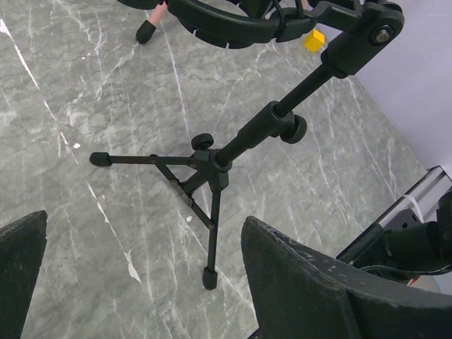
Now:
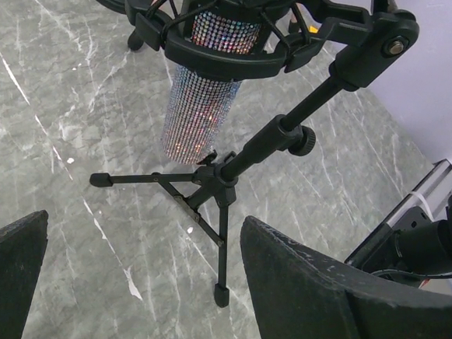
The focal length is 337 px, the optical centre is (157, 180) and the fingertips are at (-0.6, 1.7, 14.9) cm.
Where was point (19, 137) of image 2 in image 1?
[28, 120]
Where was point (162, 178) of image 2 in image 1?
[159, 160]
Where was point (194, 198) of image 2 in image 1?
[189, 183]
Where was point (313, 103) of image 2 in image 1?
[305, 90]
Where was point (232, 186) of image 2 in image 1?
[225, 172]
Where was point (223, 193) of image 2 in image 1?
[217, 178]
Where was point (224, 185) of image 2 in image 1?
[218, 170]
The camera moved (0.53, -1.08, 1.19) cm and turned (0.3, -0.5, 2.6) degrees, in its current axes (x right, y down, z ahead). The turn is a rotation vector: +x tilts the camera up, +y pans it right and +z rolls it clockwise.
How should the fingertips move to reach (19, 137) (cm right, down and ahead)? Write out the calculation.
Same point in image 1: (28, 120)
Lens distortion: small
Corrected for the turn = (28, 120) rotated by (-0.3, 0.5, -2.6) degrees = (29, 128)
Parallax in x = 29 - 19 = 10 px
Pixels from centre = 29 - 157 = -128 px
Depth = (focal length * move right - pixels from centre * move ahead) / parallax = (337 * 0.53 - (-128) * 1.19) / 10 = (178.61 - (-152.32)) / 10 = 330.93 / 10 = 33.1 cm
Right of the camera = (x - centre x) * depth / focal length = (19 - 157) * 33.1 / 337 = -13.6 cm
Down from the camera = (y - centre y) * depth / focal length = (137 - 180) * 33.1 / 337 = -4.2 cm
Offset = (right, down, depth) - fingertips = (-13.6, -4.2, 33.1) - (-0.6, 1.7, 14.9) = (-13.0, -5.9, 18.2) cm
Between the fingers? no
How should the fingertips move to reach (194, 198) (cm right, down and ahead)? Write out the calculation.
Same point in image 1: (189, 183)
Lens distortion: too large to triangulate
Estimated depth ≈ 34.5 cm
Right of the camera = (x - centre x) * depth / focal length = (194 - 157) * 34.5 / 337 = 3.8 cm
Down from the camera = (y - centre y) * depth / focal length = (198 - 180) * 34.5 / 337 = 1.8 cm
Offset = (right, down, depth) - fingertips = (3.8, 1.8, 34.5) - (-0.6, 1.7, 14.9) = (4.4, 0.1, 19.6) cm
Between the fingers? no
